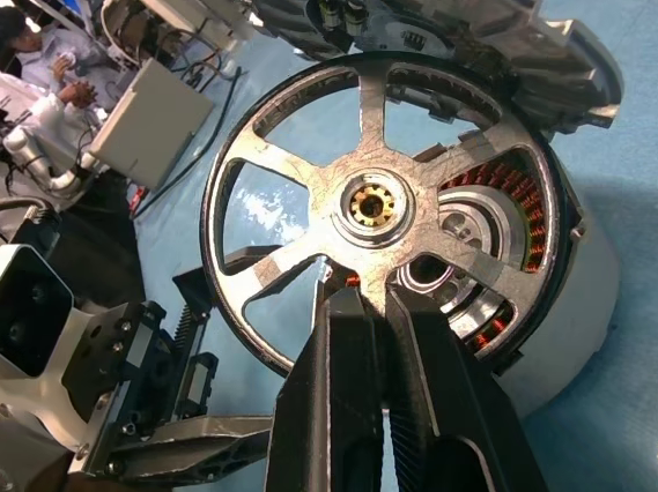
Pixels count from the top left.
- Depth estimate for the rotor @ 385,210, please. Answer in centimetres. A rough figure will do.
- About 10 centimetres.
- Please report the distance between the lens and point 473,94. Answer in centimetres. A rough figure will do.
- I'd say 10 centimetres.
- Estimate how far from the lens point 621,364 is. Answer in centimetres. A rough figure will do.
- The depth is 13 centimetres.
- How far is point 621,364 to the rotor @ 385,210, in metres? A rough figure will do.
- Somewhere around 0.08 metres.
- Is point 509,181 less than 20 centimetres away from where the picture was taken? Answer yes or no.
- Yes
